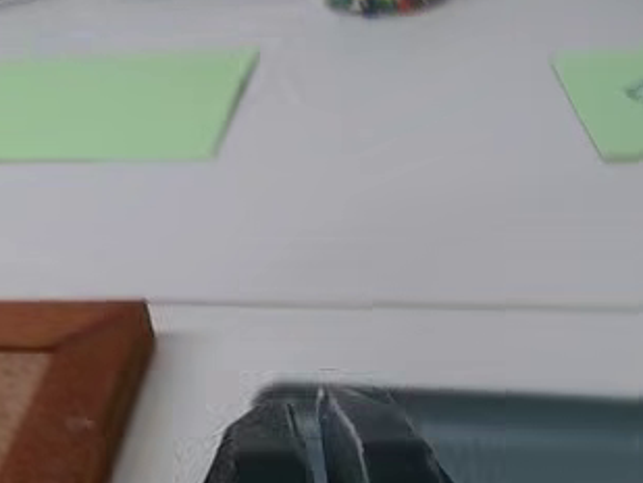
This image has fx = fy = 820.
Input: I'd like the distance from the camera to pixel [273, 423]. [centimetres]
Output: 8.1 centimetres.
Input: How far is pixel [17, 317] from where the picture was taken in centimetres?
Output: 20.2 centimetres.
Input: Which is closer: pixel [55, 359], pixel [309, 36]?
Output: Pixel [55, 359].
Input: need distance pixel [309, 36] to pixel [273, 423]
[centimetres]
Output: 33.3 centimetres.
